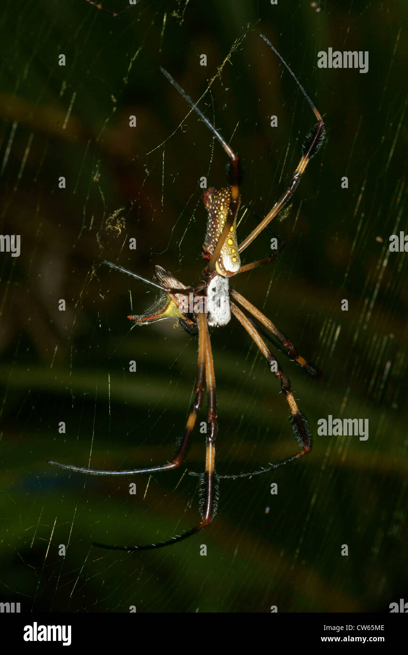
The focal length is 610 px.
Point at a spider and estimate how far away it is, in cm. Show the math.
Pixel: (218, 312)
Endpoints: (179, 540), (265, 37)
Size in pixels = sqrt((265 - 179)**2 + (540 - 37)**2) = 510 px
Real size ~ 10.2 cm
Depth = focal length * real size / size in pixels = 610 * 10.2 / 510 = 12.2 cm
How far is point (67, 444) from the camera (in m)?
0.13
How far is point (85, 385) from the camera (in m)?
0.13
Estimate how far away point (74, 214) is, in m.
0.12
